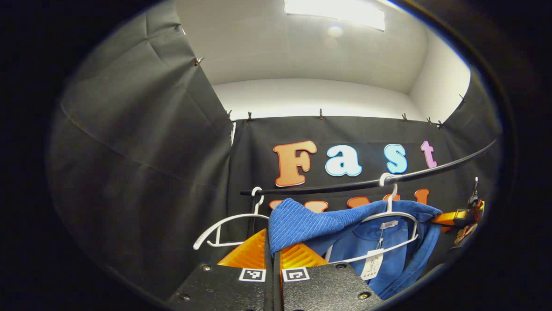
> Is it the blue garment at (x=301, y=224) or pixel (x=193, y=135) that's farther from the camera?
Pixel (x=193, y=135).
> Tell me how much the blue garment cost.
The photo doesn't show what the blue garment cost, so I can't tell.
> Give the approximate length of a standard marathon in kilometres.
About 42.2 kilometres
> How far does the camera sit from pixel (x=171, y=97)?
0.447 m.
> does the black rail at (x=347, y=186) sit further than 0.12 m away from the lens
Yes.
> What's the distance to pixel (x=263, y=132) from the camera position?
1.107 m.
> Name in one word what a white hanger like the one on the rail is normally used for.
Hanging
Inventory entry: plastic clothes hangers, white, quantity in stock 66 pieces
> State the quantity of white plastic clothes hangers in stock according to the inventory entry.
66 pieces
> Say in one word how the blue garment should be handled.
Gently
